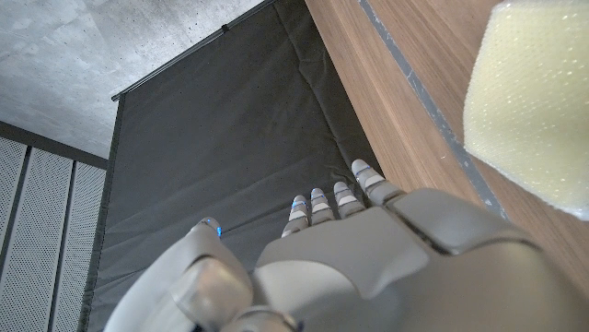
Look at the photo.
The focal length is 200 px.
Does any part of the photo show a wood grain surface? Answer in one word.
Yes
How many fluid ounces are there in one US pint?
There are 16 US fluid ounces in one US pint.
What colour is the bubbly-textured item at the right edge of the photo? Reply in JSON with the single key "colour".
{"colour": "pale yellow"}
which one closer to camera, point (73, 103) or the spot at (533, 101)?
spot at (533, 101)
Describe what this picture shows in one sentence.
A grey robotic hand reaches out in front of a dark fabric sheet, beside a wooden surface with a pale, bubbly-textured item on it.
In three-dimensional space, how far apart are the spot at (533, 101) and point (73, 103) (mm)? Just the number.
1533
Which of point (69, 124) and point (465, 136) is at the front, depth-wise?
point (465, 136)
